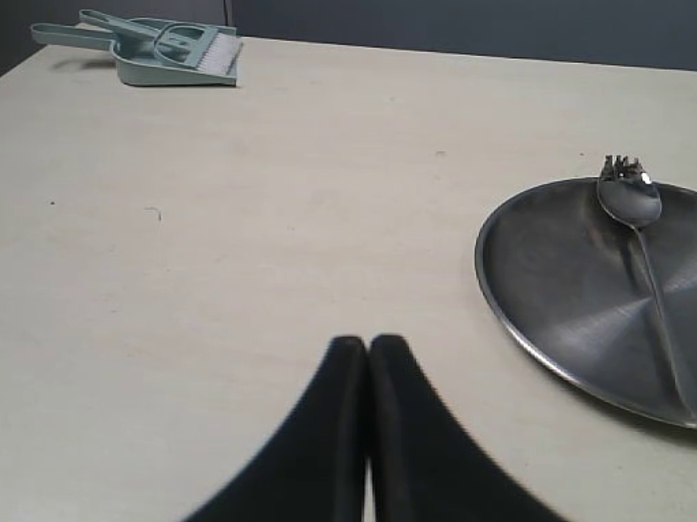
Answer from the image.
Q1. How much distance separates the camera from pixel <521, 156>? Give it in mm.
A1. Its depth is about 507 millimetres.

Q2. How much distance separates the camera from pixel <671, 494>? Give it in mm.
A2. Its depth is about 297 millimetres.

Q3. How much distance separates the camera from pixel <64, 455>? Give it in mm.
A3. Its depth is about 308 millimetres.

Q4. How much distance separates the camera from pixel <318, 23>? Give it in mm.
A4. Its depth is about 925 millimetres.

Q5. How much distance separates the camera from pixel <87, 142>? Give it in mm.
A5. Its depth is about 517 millimetres.

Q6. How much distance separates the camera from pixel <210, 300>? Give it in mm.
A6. Its depth is about 384 millimetres.

